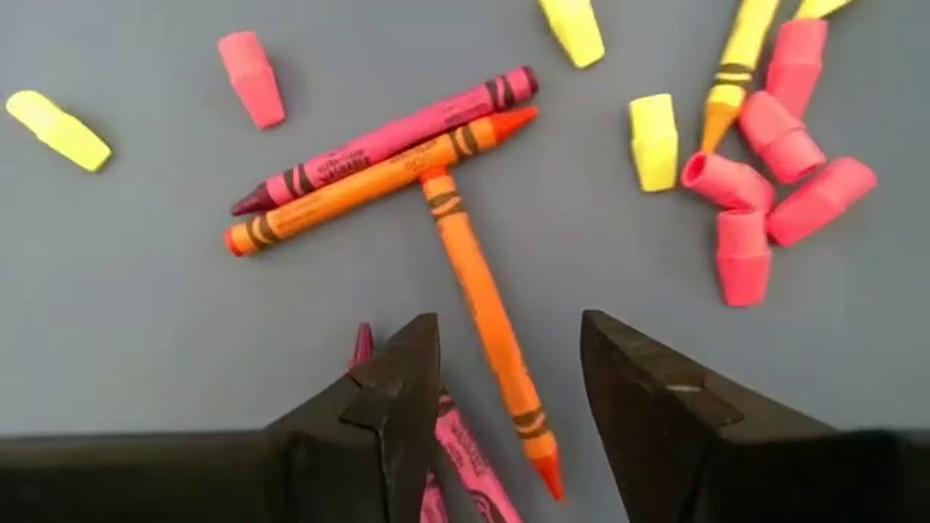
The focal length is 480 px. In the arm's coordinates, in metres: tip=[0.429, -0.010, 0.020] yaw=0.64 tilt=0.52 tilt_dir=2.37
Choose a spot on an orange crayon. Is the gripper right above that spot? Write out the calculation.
Orange crayon: pixel (253, 234)
Where the gripper would land: (509, 340)
Error right in the image ≈ -0.070 m
Error up in the image ≈ 0.028 m
Image right, in the arm's axes = (cos(yaw), sin(yaw)) = (cos(0.64), sin(0.64)) = (0.802, 0.597)
Image up, in the arm's axes = (-sin(yaw), cos(yaw)) = (-0.597, 0.802)
Move = error right × image right + error up × image up = -0.070 × (0.802, 0.597) + 0.028 × (-0.597, 0.802) = (-0.073, -0.019) m
Goal = tip + move = (0.429, -0.010) + (-0.073, -0.019) = (0.356, -0.029) m
Distance to move = √((-0.073)² + (-0.019)²) = 0.075 m
Lined up (within 0.02 m)? 0.075 ≥ 0.02, so no
